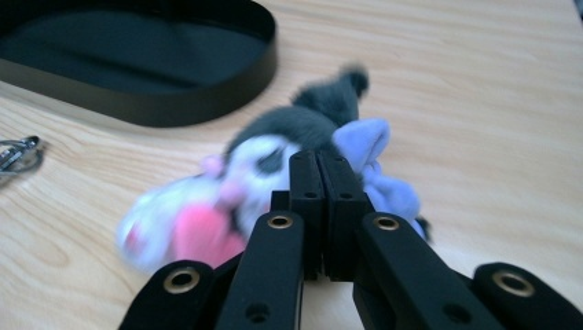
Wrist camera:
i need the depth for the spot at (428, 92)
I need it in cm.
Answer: 22.9 cm
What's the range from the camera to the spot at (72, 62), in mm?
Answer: 268 mm
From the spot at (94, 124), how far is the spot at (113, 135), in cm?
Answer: 2.2 cm
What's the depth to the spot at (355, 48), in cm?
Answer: 27.2 cm
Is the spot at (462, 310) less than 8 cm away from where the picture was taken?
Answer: yes
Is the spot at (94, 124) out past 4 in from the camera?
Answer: yes
